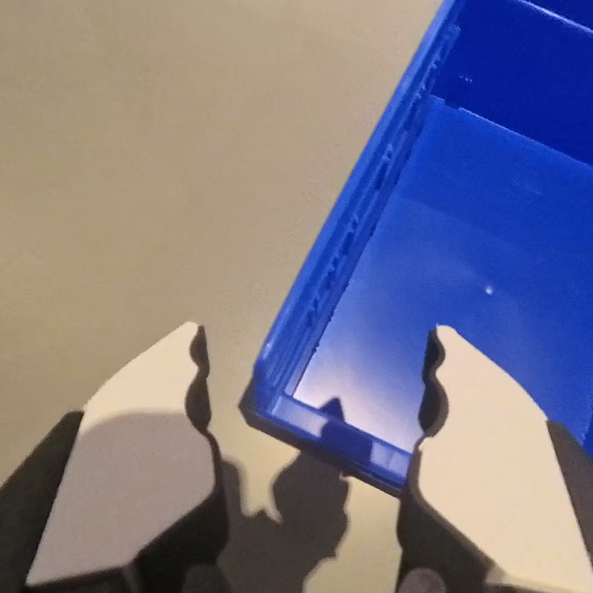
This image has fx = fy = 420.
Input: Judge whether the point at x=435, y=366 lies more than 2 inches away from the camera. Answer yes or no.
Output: Yes
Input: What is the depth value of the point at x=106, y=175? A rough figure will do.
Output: About 12 inches
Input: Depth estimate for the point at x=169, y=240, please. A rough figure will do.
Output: About 12 inches
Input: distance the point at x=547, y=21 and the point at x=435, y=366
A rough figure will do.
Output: About 11 inches
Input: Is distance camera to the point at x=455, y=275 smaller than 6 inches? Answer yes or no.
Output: No
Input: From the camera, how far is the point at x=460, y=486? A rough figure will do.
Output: About 3 inches
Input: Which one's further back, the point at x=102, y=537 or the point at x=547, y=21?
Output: The point at x=547, y=21
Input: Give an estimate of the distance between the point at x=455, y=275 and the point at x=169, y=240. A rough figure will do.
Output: About 8 inches
